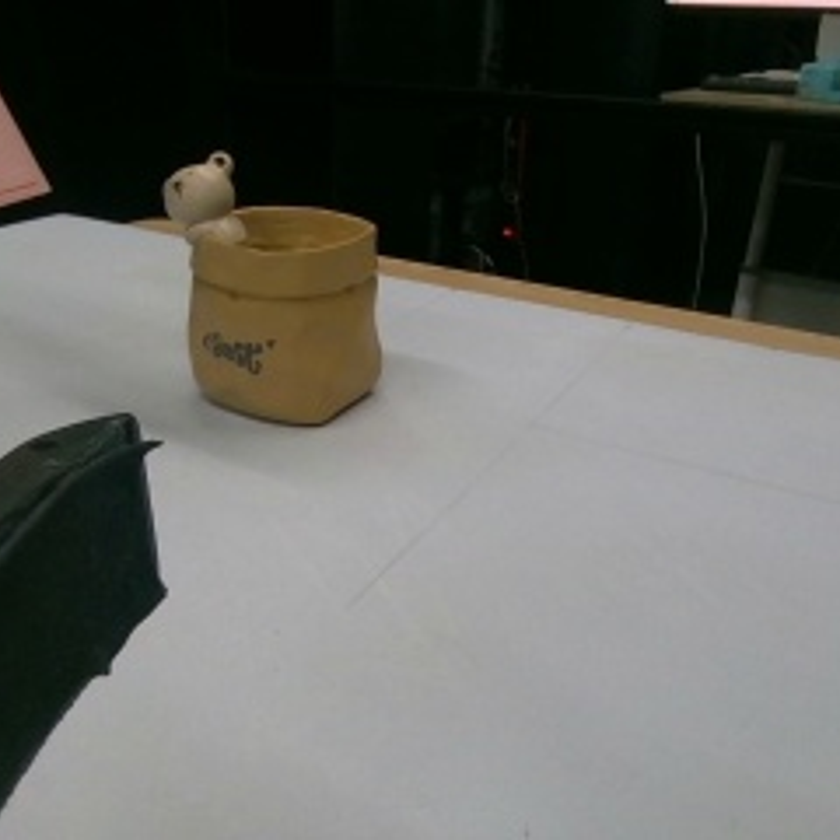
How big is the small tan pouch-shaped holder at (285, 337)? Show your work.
Actual span: about 7.6 cm
Edges: (190, 315), (372, 315)
Span in the image = 372 - 190 = 182 px
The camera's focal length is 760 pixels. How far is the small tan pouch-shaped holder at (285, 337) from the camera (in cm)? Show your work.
Distance from the camera = focal length * actual span / span in the image = 760 * 7.6 / 182 = 31.7 cm
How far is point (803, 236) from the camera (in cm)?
156.9
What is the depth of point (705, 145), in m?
1.62
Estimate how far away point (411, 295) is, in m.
0.49
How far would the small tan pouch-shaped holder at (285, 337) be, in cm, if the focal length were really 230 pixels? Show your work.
Distance from the camera = focal length * actual span / span in the image = 230 * 7.6 / 182 = 9.6 cm
